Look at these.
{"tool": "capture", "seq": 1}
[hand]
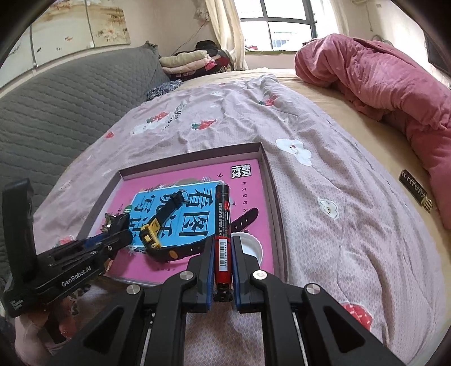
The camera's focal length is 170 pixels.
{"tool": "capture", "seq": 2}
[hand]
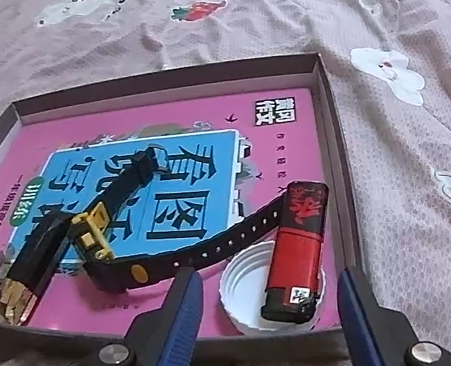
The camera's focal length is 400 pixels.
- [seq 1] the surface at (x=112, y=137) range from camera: 57.9cm
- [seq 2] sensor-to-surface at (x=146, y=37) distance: 44.0cm
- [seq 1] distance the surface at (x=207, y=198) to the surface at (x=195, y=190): 3.1cm
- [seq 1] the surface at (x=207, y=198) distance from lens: 24.7cm
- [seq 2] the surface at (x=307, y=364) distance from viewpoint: 17.4cm
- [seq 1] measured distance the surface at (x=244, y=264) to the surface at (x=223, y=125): 40.4cm
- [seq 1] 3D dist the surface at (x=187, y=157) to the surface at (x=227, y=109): 28.0cm
